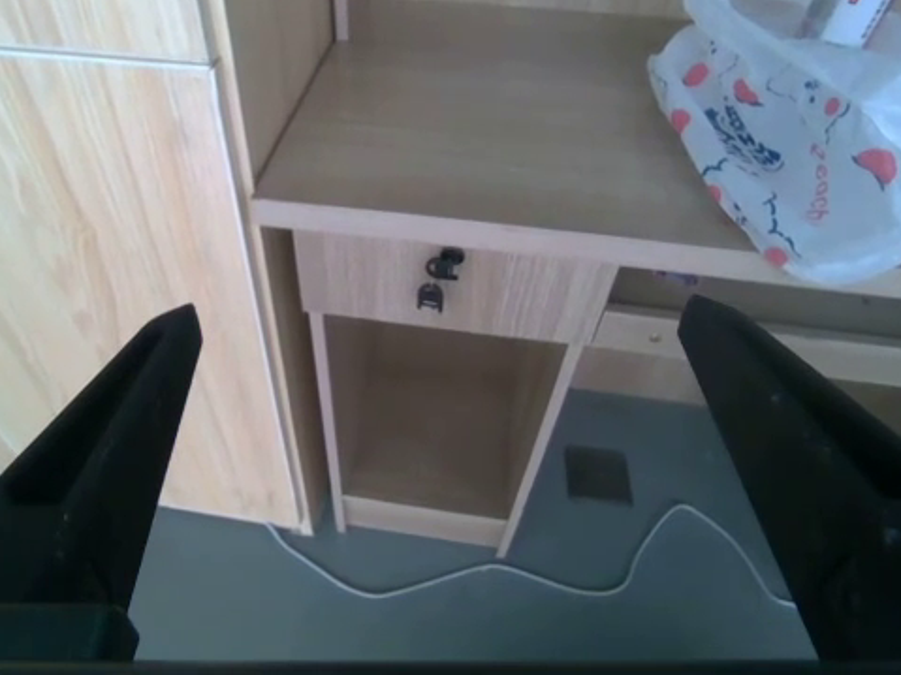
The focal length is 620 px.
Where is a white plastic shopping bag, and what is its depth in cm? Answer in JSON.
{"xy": [828, 130], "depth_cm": 43.3}
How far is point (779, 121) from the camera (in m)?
0.486
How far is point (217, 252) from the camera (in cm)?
58.6
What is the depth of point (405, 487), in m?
1.001
